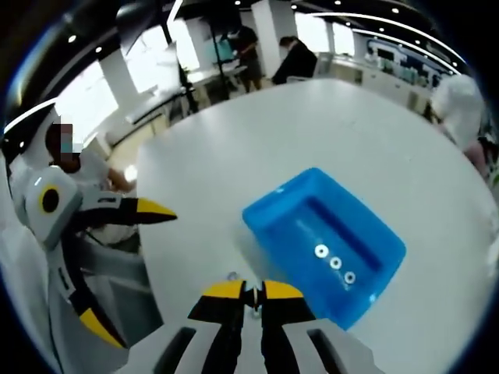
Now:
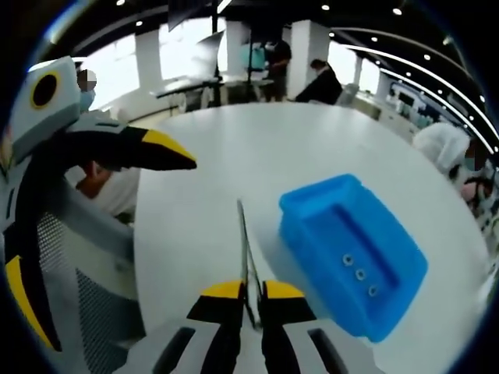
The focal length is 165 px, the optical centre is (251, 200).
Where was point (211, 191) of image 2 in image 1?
[196, 209]
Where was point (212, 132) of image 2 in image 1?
[190, 145]
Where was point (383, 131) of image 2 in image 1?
[364, 95]
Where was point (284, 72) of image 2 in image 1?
[255, 55]
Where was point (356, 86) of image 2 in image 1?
[332, 52]
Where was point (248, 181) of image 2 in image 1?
[226, 192]
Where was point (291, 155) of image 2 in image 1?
[264, 153]
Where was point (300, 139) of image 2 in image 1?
[273, 131]
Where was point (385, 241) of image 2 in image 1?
[359, 228]
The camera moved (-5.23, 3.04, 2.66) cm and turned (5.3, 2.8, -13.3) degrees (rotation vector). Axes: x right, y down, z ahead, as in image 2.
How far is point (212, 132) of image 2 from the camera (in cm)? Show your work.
In image 1: (190, 145)
Lens distortion: too large to triangulate
Depth by eye: about 40.0 cm
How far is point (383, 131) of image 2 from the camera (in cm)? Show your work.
In image 1: (364, 95)
Lens distortion: too large to triangulate
Depth by eye: about 58.0 cm
